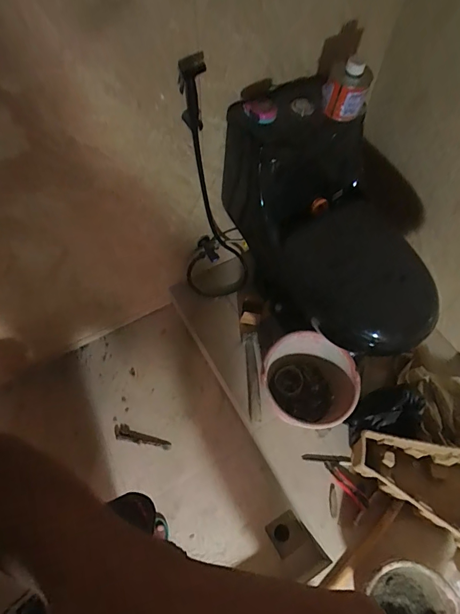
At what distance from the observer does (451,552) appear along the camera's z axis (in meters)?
1.05

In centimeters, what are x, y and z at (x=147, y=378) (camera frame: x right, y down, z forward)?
(-28.9, 24.8, 139.1)

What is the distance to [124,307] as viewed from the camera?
4.781 feet

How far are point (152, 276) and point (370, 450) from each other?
34.73 inches

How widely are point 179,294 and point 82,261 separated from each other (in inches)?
13.82

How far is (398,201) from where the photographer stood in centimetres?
122.1

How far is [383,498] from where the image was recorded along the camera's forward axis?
44.35 inches

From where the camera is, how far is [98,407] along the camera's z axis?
137.0cm

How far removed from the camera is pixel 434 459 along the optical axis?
112.9 centimetres

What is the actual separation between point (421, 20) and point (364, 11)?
0.15m

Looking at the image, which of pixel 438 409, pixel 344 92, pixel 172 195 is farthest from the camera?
pixel 438 409

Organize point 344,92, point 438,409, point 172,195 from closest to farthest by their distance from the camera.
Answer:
point 344,92
point 172,195
point 438,409

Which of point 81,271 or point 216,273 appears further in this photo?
point 216,273

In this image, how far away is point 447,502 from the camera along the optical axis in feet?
3.54

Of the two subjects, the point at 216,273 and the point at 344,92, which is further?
the point at 216,273

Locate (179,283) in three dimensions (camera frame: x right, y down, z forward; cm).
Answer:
(-18.4, -8.6, 144.3)

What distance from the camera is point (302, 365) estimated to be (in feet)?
4.03

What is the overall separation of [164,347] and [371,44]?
1127 millimetres

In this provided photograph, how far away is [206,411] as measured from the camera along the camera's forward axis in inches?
53.93

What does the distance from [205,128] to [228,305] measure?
24.64 inches

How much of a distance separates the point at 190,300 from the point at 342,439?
2.262ft

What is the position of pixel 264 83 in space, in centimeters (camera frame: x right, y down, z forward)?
(8.8, -57.0, 101.8)

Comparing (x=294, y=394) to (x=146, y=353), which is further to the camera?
(x=146, y=353)
